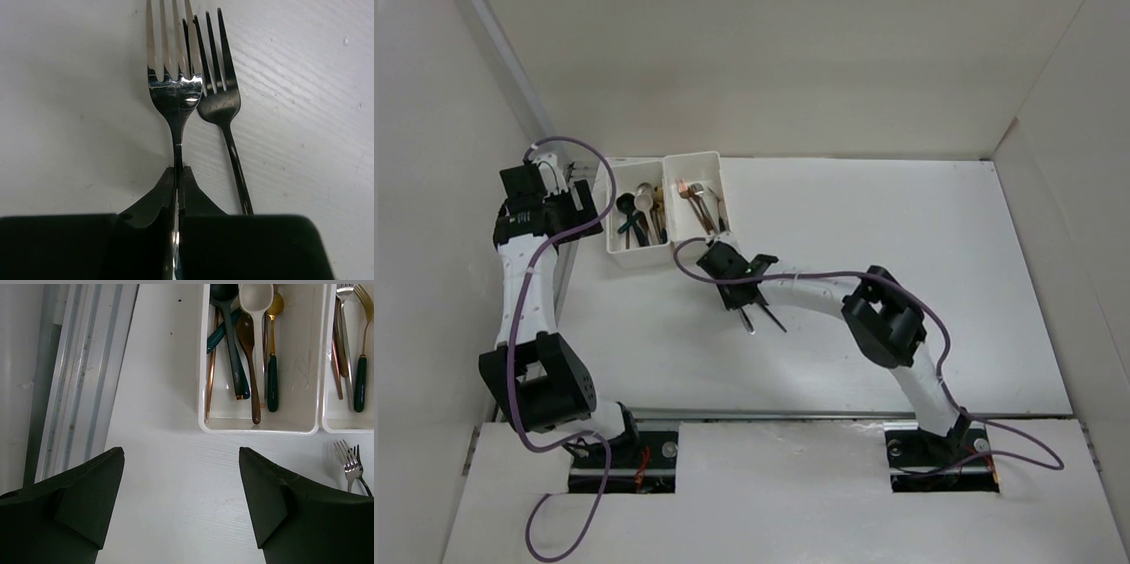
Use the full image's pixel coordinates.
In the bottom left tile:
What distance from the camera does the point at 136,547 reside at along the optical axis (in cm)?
35.0

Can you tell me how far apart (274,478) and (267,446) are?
11.06 inches

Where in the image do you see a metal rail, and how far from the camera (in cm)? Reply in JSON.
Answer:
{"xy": [82, 372], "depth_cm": 34.5}

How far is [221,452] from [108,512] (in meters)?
0.247

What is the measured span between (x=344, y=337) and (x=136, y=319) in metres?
0.313

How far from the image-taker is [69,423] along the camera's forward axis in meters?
0.351

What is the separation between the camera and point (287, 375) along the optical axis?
11.71 inches

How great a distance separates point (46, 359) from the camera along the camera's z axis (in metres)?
0.371

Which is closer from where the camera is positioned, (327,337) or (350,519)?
(350,519)

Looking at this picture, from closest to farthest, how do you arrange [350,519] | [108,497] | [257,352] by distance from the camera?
[350,519], [108,497], [257,352]

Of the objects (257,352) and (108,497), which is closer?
(108,497)

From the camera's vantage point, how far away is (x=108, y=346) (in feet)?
1.120

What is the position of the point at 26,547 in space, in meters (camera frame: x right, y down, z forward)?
(-0.047, 0.035, 0.066)

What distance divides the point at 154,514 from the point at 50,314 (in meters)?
0.359

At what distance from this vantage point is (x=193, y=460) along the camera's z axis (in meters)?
0.348

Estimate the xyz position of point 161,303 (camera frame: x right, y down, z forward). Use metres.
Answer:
(-0.039, -0.179, 0.328)

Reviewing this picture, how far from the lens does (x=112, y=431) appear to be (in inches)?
13.22

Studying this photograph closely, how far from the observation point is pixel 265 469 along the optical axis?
0.101 m
